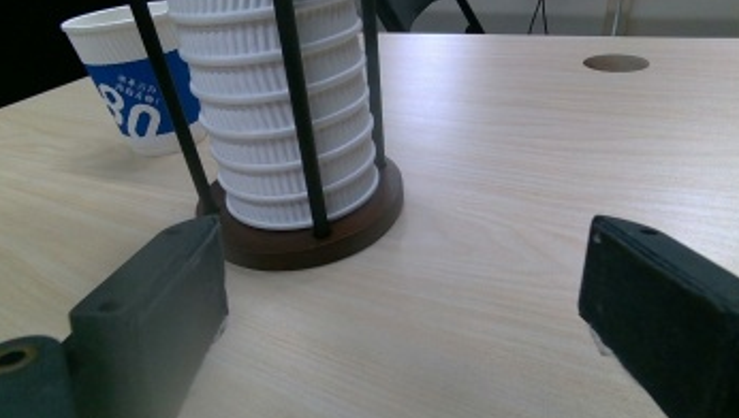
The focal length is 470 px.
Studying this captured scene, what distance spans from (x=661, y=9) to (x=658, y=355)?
1.61m

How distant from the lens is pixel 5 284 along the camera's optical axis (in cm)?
21.8

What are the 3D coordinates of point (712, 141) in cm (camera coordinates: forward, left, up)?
(26.2, -19.3, 3.8)

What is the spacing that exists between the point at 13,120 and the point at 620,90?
53.0 centimetres

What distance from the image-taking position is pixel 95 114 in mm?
423

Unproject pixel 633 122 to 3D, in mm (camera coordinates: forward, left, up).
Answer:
(293, -166, 54)

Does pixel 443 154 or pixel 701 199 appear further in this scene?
pixel 443 154

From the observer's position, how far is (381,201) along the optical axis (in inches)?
8.87

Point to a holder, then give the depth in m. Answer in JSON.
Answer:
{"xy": [310, 235], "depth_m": 0.207}

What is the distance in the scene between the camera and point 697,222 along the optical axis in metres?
0.20

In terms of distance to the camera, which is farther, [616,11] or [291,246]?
[616,11]

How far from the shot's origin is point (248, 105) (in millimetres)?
179

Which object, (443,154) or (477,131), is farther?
(477,131)

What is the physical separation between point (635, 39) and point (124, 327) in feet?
1.64

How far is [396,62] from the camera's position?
451 millimetres

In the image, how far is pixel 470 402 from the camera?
0.471 feet

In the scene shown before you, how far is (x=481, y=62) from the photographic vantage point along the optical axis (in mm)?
423

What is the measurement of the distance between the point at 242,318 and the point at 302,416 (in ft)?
0.17
